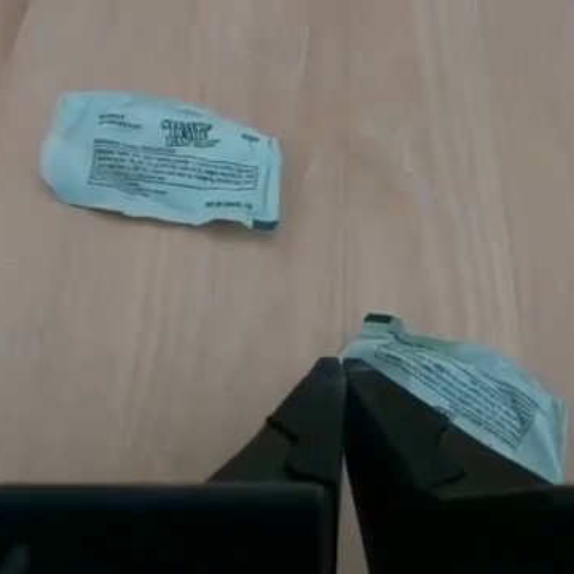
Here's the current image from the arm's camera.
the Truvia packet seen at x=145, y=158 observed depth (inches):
5.2
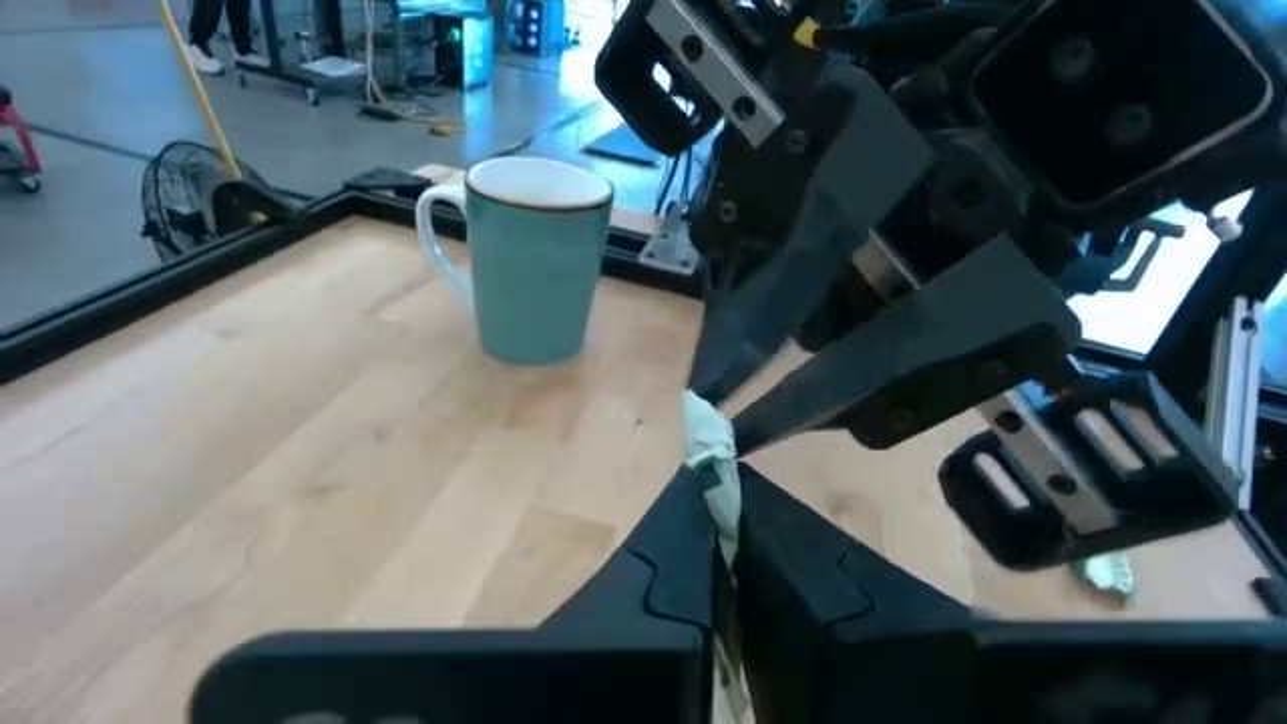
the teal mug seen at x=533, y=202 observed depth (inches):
15.2
